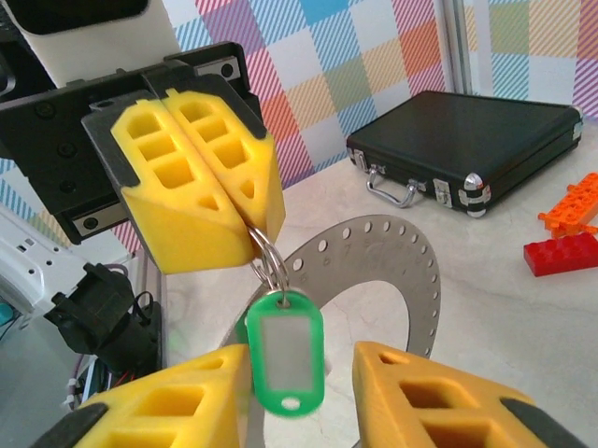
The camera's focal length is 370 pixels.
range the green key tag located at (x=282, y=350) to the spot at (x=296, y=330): 0.7 cm
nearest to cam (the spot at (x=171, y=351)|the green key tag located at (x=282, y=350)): The green key tag located at (x=282, y=350)
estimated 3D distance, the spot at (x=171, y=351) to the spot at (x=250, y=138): 45.5 cm
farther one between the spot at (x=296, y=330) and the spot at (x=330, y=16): The spot at (x=330, y=16)
